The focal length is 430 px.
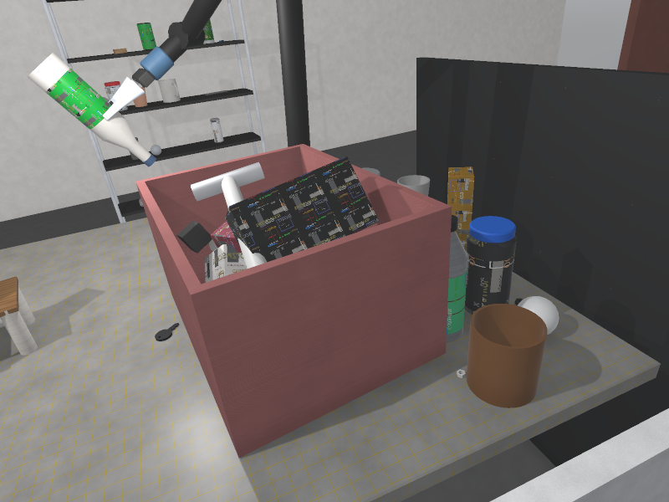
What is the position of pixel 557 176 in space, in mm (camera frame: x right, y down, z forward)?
(473, -157, 917)

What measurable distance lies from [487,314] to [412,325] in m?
0.096

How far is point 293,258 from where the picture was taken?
42.0cm

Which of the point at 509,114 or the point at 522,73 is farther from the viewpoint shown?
the point at 509,114

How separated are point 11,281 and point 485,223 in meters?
0.771

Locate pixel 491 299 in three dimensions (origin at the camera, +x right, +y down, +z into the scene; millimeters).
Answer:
(231, 72, 636)

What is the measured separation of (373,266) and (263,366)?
157 mm

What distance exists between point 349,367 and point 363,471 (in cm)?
11.1

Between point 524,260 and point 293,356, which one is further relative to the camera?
point 524,260

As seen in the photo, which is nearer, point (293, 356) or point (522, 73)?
point (293, 356)

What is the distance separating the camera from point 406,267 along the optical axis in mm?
498

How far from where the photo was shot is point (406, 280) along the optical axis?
1.662ft

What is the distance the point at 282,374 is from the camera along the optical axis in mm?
467

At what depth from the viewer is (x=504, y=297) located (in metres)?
0.639

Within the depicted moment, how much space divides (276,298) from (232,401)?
12.1cm

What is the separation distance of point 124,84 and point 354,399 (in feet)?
3.107

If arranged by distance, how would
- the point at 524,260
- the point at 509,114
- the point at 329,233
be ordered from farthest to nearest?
the point at 524,260
the point at 509,114
the point at 329,233

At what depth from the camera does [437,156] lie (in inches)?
51.43

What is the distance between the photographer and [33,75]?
2.978 feet

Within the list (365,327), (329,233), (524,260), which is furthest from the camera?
(524,260)

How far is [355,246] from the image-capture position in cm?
44.9

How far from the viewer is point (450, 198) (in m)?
0.663

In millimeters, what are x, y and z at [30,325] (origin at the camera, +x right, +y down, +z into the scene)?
(-531, 131, 755)
